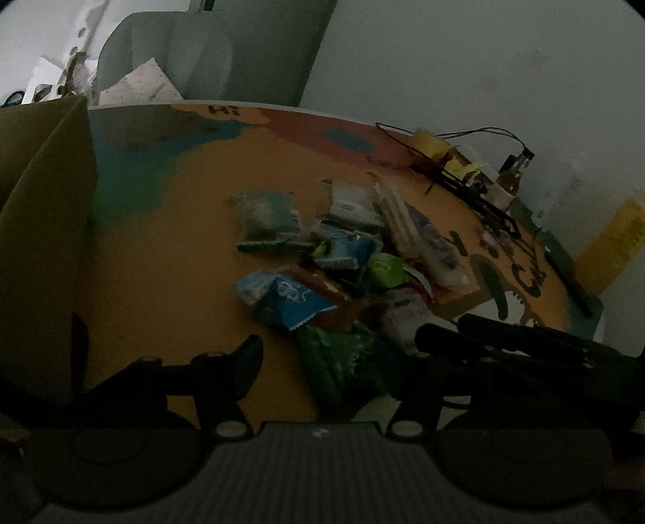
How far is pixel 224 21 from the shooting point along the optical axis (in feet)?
4.027

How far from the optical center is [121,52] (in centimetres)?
59.9

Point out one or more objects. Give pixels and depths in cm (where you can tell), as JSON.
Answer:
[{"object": "blue packet", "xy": [286, 300], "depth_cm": 16.8}, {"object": "green packet", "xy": [339, 359], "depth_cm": 15.4}, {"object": "brown cardboard box", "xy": [44, 226]}, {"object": "desk", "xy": [169, 258], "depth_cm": 19.9}]

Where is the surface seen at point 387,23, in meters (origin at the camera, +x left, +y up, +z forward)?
(-0.328, 1.165, 1.038)

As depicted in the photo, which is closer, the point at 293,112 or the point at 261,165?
the point at 261,165

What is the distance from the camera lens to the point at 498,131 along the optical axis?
2.413ft

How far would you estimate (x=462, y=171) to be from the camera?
479 mm

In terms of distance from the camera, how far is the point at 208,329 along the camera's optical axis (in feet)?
0.570

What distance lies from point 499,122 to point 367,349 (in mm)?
936

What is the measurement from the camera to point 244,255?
22.5 cm

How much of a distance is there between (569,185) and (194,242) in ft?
2.453

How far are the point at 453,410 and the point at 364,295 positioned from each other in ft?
0.360

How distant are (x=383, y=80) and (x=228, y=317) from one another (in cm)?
136.5

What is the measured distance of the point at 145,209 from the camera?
22.4cm

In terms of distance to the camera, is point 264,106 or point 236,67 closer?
point 264,106

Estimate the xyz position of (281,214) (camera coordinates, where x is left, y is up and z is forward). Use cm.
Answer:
(3.0, 4.4, 23.6)

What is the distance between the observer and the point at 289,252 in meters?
0.237

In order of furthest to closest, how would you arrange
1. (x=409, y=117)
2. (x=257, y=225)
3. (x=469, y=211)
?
(x=409, y=117), (x=469, y=211), (x=257, y=225)
